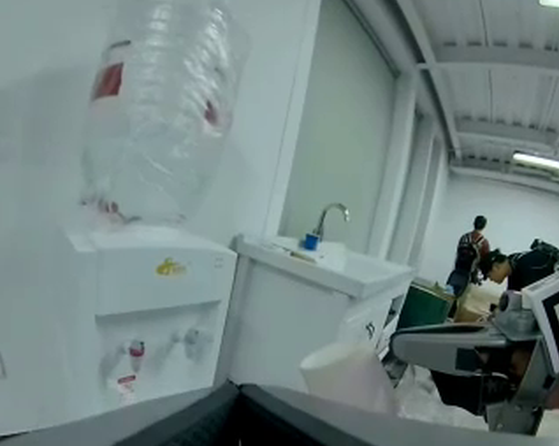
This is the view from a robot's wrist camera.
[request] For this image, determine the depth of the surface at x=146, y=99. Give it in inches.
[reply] 14.9 in
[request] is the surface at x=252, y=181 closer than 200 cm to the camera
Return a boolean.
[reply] True
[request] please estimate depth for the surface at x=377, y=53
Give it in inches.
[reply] 86.3 in
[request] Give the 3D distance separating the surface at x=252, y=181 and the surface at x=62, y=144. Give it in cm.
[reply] 68.1 cm
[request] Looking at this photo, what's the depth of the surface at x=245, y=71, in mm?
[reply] 939 mm
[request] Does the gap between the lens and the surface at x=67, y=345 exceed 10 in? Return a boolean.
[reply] True
